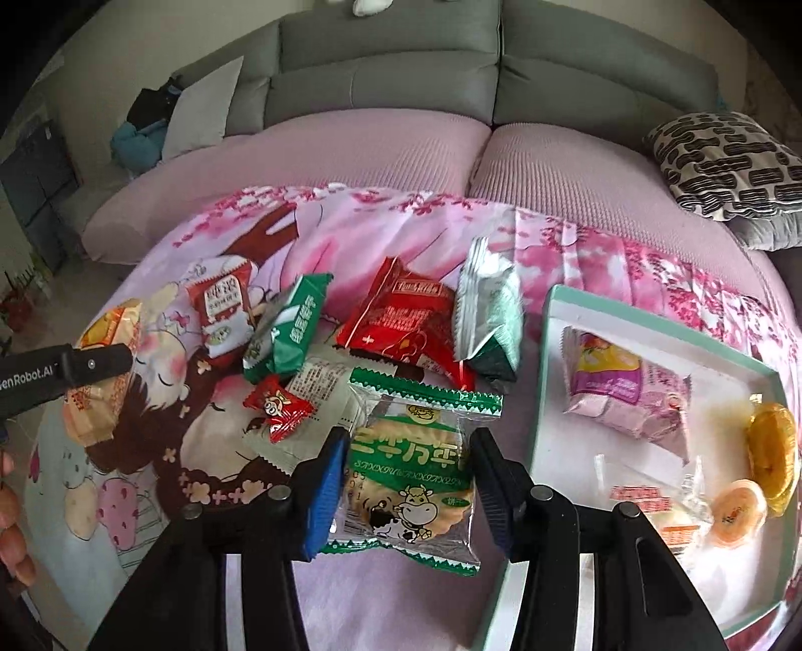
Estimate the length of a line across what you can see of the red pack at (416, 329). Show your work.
True size: about 5.4 cm
Edges: (405, 362), (435, 280)
Size in pixels = sqrt((435 - 405)^2 + (362 - 280)^2) = 87 px
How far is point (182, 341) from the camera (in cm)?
21.3
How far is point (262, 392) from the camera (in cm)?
15.8
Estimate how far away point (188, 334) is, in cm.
21.6
